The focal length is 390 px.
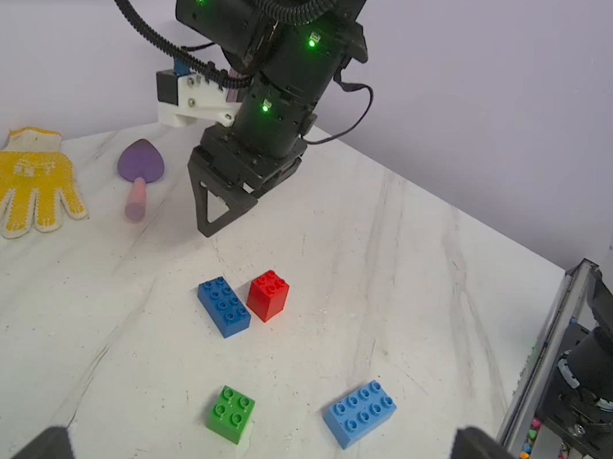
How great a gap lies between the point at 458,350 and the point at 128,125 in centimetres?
66.3

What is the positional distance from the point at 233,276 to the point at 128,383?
0.176 meters

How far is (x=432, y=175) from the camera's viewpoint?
85.9 centimetres

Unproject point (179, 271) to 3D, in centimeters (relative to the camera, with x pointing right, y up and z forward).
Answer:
(-15.8, -4.9, 46.5)

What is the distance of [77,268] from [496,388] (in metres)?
0.499

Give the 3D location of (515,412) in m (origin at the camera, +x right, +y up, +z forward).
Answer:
(0.226, -0.188, 0.447)

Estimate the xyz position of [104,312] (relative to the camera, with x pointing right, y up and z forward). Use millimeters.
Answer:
(-216, -83, 393)

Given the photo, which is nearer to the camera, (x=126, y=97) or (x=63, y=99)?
(x=63, y=99)

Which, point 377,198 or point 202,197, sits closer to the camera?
point 202,197

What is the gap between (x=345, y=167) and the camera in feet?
2.615

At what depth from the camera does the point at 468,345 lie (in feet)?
1.656

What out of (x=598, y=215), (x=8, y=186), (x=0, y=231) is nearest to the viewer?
(x=0, y=231)

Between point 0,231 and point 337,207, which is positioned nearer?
point 0,231

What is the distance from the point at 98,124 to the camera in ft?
2.192

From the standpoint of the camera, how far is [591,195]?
718 millimetres

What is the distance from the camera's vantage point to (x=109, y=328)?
15.01 inches

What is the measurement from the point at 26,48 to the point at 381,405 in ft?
2.125

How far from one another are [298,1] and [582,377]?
484 millimetres

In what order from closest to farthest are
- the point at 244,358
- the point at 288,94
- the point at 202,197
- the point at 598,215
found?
1. the point at 288,94
2. the point at 202,197
3. the point at 244,358
4. the point at 598,215

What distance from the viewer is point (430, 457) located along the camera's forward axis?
1.242 feet

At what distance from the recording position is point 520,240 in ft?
2.640

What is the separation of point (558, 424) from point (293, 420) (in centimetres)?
29.3

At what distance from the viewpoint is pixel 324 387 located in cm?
40.2
